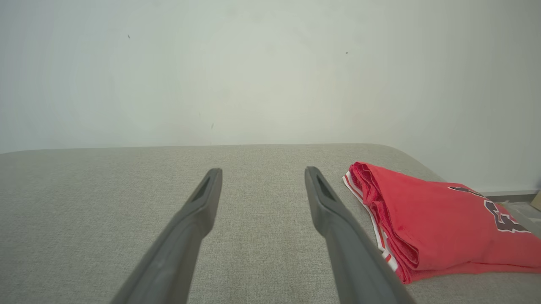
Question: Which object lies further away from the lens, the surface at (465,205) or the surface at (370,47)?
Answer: In this photo, of the surface at (465,205) and the surface at (370,47), the more distant one is the surface at (370,47).

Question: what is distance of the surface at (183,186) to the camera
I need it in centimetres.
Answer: Relative to the camera, the surface at (183,186) sits at a depth of 31.6 cm.

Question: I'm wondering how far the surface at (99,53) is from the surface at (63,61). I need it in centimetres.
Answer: The distance separating the surface at (63,61) and the surface at (99,53) is roughly 10.9 cm.

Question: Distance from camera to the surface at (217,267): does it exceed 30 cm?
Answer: no

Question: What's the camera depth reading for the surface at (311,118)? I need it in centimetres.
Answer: The depth of the surface at (311,118) is 62.6 cm.

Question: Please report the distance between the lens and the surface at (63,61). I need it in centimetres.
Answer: The photo places the surface at (63,61) at a depth of 53.5 cm.

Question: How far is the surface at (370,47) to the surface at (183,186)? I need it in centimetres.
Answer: The Euclidean distance from the surface at (370,47) to the surface at (183,186) measures 57.9 cm.

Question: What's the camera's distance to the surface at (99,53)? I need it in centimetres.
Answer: Seen from the camera, the surface at (99,53) lies at a depth of 53.2 cm.

